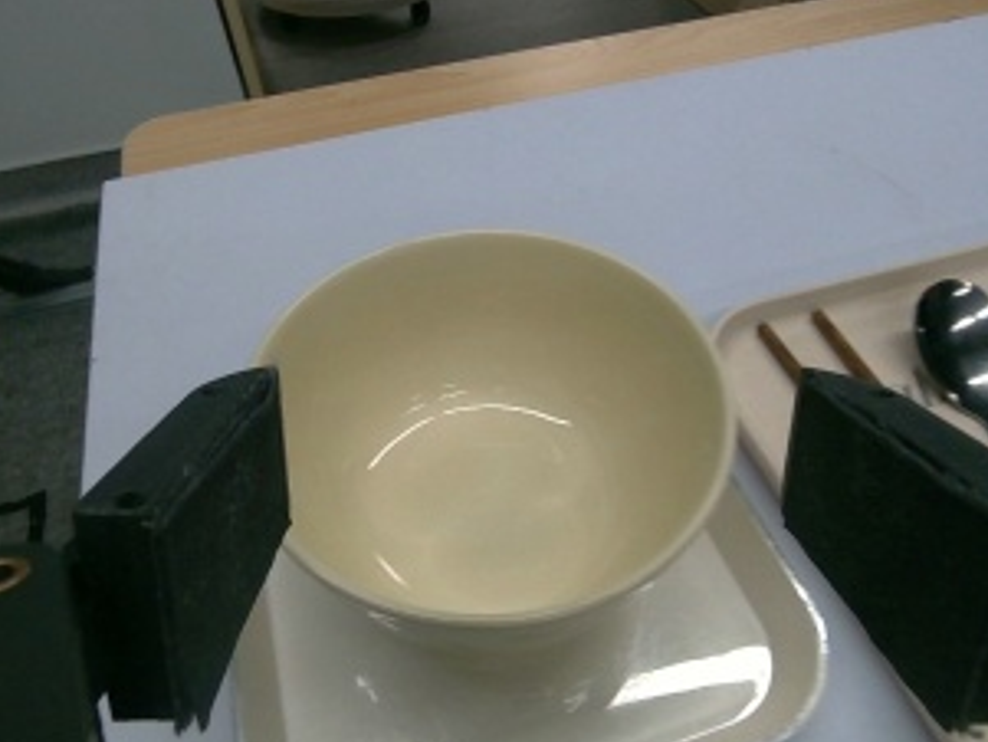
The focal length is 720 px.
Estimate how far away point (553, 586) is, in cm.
20.9
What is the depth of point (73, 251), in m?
1.30
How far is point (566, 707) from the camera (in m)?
0.19
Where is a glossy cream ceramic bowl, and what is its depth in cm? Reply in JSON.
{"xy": [510, 421], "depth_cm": 23.6}
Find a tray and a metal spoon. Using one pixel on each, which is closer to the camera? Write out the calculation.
Tray: pixel (684, 684), depth ≈ 19.1 cm
Metal spoon: pixel (963, 339), depth ≈ 24.5 cm
Depths: 19.1 < 24.5
Closer: tray
